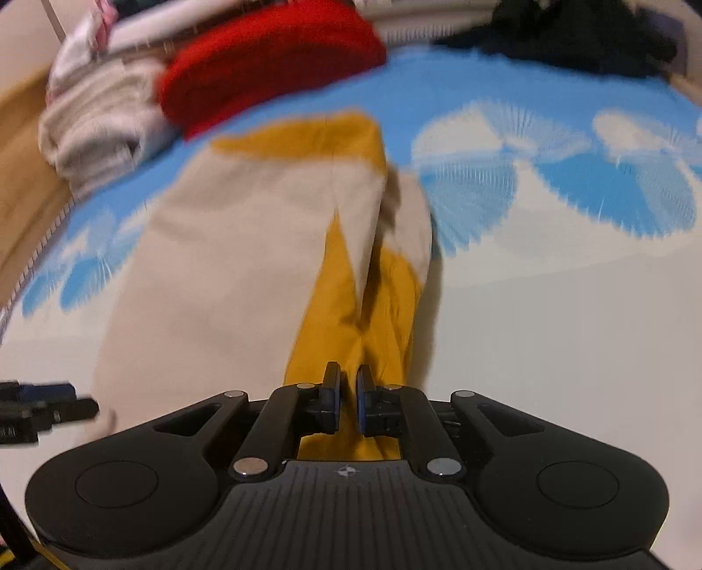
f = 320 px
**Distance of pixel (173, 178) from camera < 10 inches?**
no

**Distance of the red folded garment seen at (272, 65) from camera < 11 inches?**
no

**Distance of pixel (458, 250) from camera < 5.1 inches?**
no

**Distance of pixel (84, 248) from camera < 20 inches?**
no

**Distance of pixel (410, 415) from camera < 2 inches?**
no

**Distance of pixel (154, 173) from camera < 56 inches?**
yes

